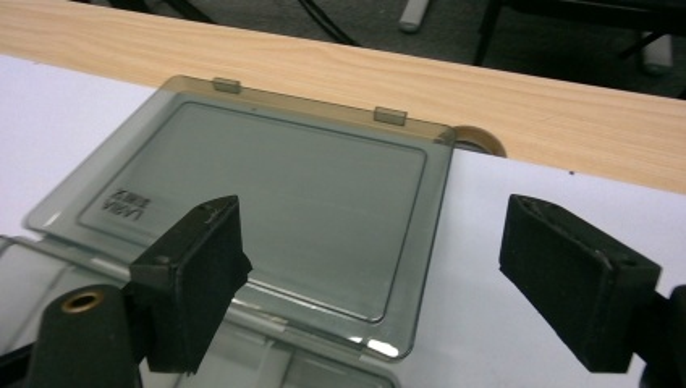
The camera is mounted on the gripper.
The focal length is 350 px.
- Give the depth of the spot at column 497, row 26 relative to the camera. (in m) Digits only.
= 1.20
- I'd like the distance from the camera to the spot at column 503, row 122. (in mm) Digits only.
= 252
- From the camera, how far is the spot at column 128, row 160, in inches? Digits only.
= 9
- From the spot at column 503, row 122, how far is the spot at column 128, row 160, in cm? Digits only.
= 25
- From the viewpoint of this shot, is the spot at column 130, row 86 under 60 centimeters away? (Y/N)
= Y
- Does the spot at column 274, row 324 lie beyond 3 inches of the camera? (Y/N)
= Y
